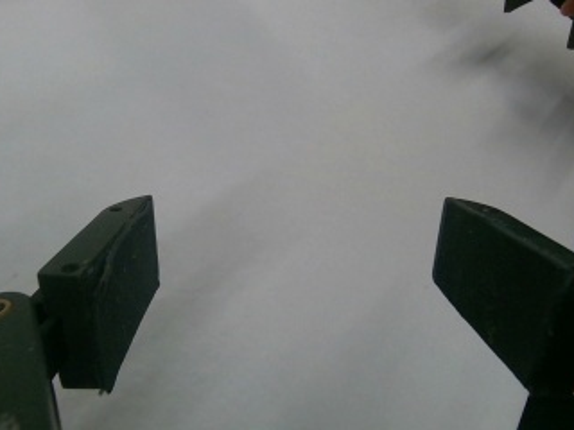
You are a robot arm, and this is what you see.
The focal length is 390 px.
**distance from camera to point (65, 283)? A rough figure will do. Tell me briefly.**
Maybe 0.06 m.

**distance from camera to point (63, 368)? A rough figure will do. Tell me briefly.**
Maybe 0.07 m.

**distance from camera to point (479, 323)? A rough figure will do. Tell me briefly.**
Maybe 0.09 m.

